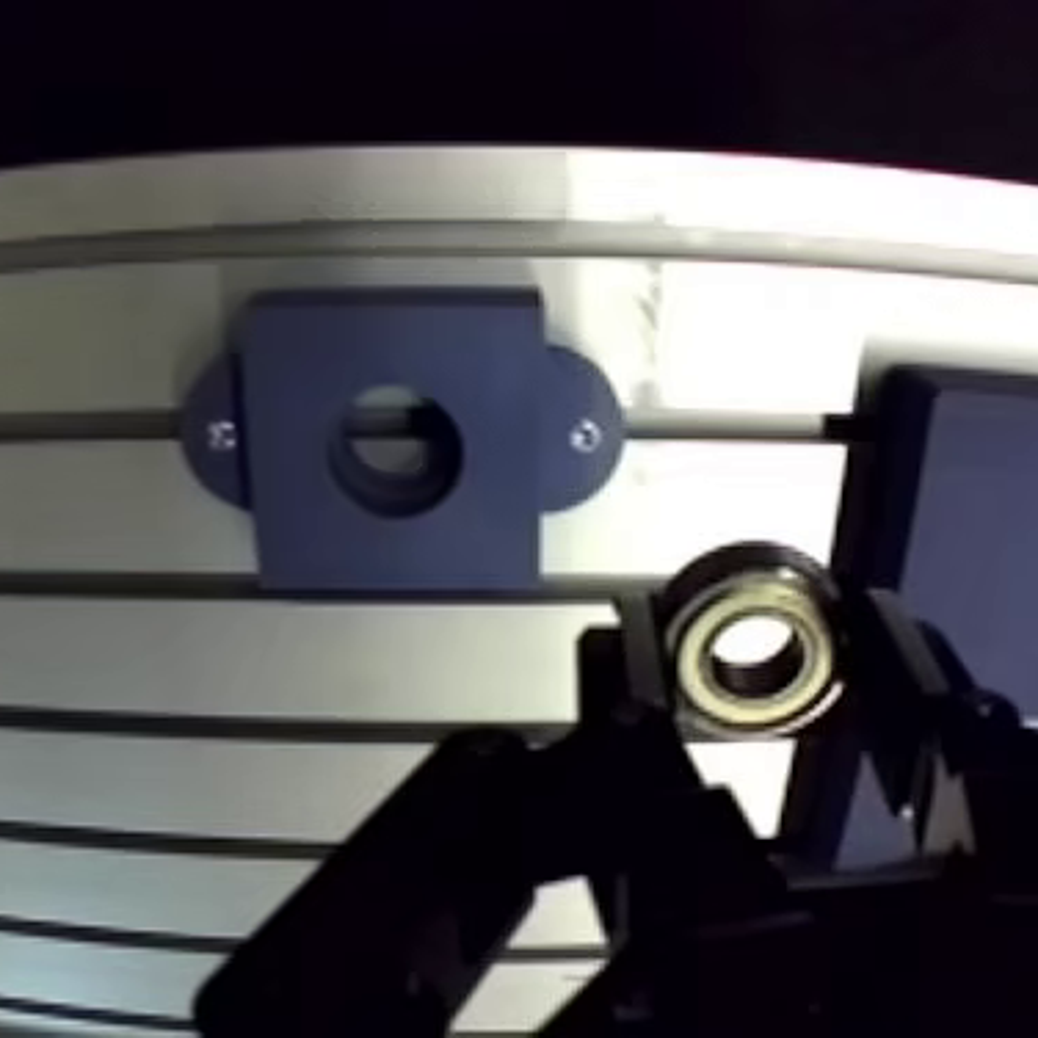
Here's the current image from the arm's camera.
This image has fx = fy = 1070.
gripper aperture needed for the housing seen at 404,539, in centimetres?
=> 7.8 cm
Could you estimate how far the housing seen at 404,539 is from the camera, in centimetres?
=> 27.0 cm
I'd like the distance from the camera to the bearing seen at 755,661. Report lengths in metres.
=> 0.187 m
